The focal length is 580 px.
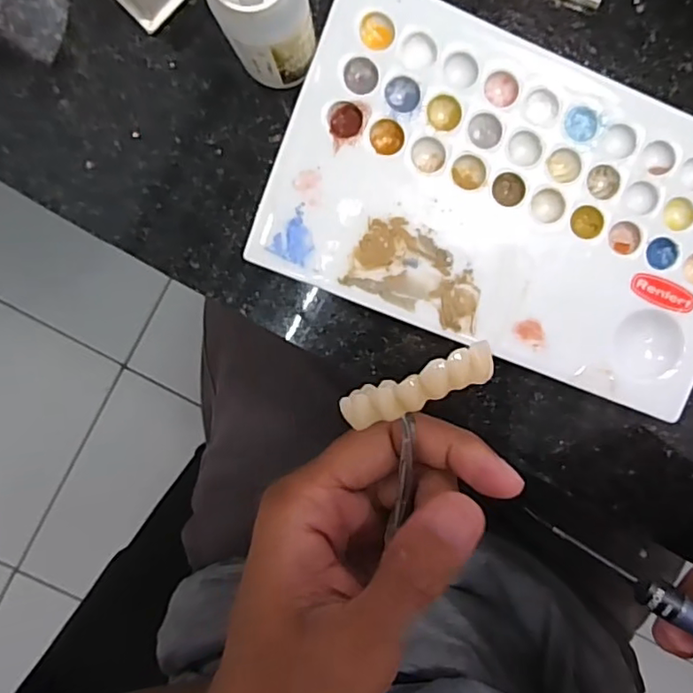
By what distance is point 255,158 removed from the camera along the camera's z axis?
193mm

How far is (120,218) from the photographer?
0.198m

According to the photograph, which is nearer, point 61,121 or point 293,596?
point 293,596

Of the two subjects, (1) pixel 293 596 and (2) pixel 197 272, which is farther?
(2) pixel 197 272

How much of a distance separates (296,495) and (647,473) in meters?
0.127

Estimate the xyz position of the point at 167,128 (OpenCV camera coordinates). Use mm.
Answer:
(-55, -68, 193)

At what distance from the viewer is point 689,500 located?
19.8 cm

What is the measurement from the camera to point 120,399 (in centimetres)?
103.8

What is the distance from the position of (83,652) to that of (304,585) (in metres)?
0.540

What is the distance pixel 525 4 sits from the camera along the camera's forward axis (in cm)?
18.4

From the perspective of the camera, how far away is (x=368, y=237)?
18.3cm

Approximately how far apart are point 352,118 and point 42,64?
96 millimetres

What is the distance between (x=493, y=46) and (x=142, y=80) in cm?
10.9

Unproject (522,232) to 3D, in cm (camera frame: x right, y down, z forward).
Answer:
(5.7, -3.6, 18.1)

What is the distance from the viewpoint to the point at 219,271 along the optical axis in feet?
0.651

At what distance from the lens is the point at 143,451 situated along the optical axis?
107.3 centimetres

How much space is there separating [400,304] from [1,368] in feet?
3.753

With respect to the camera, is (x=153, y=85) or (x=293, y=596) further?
(x=153, y=85)

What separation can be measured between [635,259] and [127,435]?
1015 mm

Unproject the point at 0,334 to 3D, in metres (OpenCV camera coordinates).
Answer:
(-0.603, -0.018, 1.111)

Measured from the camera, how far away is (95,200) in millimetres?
198
